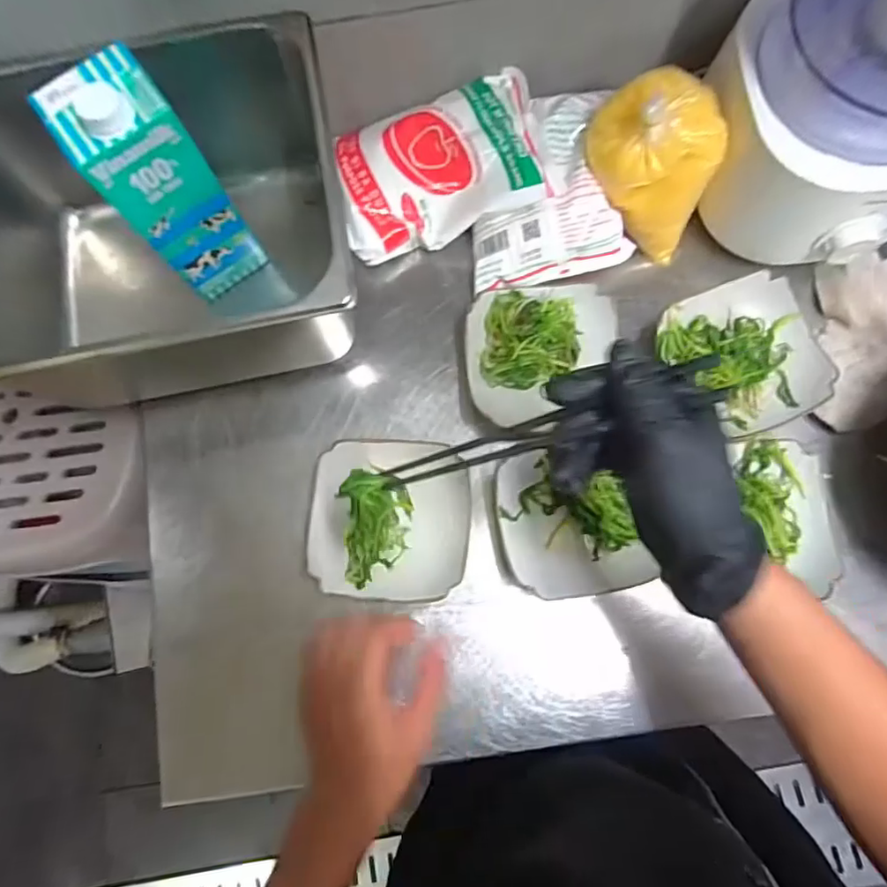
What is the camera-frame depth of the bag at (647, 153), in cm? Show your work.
Opposite edges: (708, 85), (629, 237)
Actual size across the line of sight ≈ 15.3 cm
Size in the image = √((708 - 629)² + (237 - 85)²) = 171 px
Focal length ≈ 570 px
Distance from the camera = focal length · actual size / size in the image = 570 · 15.3 / 171 = 51.0 cm
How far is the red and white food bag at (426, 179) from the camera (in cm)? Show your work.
Opposite edges: (346, 222), (535, 143)
Actual size across the line of sight ≈ 19.7 cm
Size in the image = √((535 - 346)² + (222 - 143)²) = 205 px
Distance from the camera = focal length · actual size / size in the image = 570 · 19.7 / 205 = 54.8 cm
